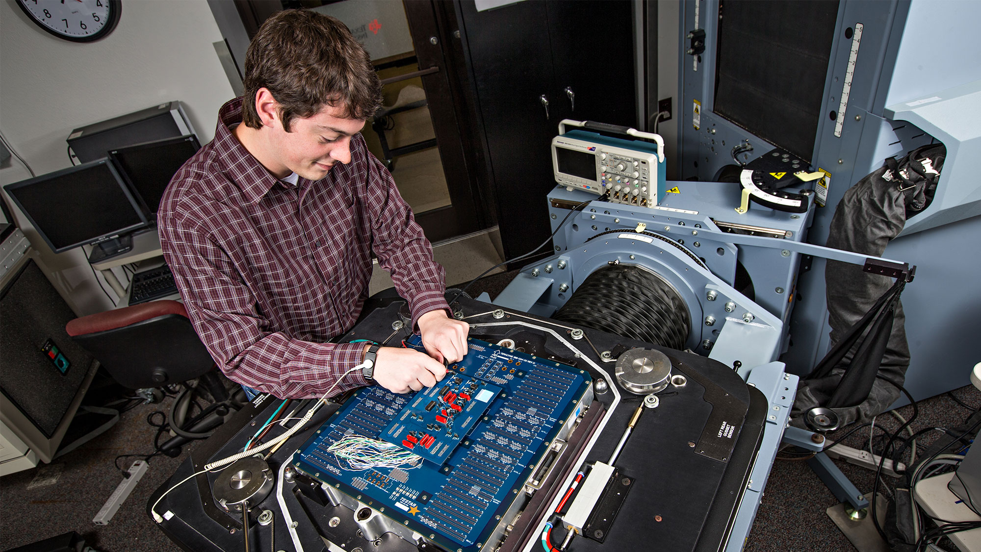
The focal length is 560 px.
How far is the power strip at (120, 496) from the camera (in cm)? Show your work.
Edge pixels: (144, 460), (98, 524)
Actual size ≈ 36.6 cm
Apparent size = √((144 - 98)² + (524 - 460)²) = 79 px
Depth = focal length · actual size / apparent size = 560 · 36.6 / 79 = 259.4 cm
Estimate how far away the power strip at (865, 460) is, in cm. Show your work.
Edge pixels: (826, 448), (903, 472)
Actual size ≈ 30.9 cm
Apparent size = √((903 - 826)² + (472 - 448)²) = 81 px
Depth = focal length · actual size / apparent size = 560 · 30.9 / 81 = 213.6 cm
